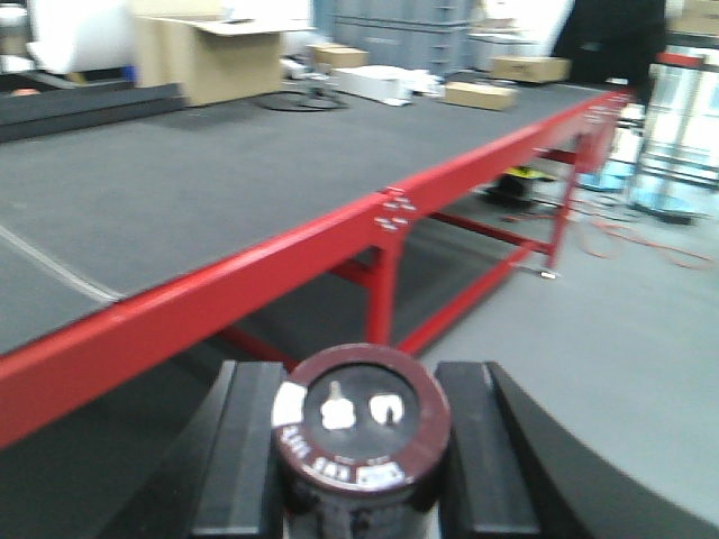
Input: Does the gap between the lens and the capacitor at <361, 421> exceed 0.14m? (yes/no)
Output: No
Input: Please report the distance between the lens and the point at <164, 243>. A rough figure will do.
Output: Roughly 0.8m
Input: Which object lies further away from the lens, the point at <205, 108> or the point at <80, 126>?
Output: The point at <205, 108>
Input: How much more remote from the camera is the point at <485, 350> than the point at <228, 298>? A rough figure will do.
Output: Roughly 2.0m
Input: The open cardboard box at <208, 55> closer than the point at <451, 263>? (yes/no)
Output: Yes
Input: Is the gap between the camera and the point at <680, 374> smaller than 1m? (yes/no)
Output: No
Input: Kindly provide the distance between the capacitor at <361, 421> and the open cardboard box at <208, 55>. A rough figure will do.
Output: Roughly 1.5m
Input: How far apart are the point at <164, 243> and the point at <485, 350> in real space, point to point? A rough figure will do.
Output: Roughly 2.2m
